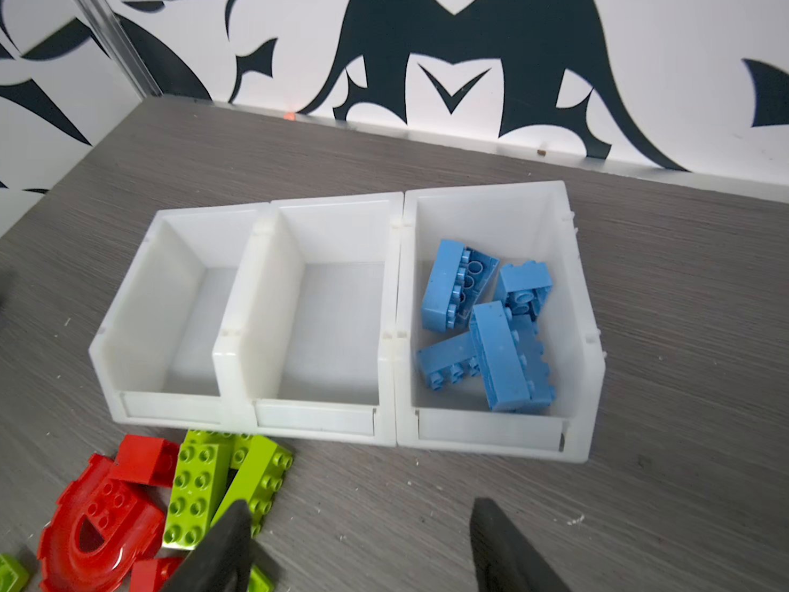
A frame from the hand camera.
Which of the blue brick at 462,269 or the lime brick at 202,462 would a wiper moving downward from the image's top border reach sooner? the blue brick
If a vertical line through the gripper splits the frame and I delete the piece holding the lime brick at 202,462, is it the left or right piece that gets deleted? left
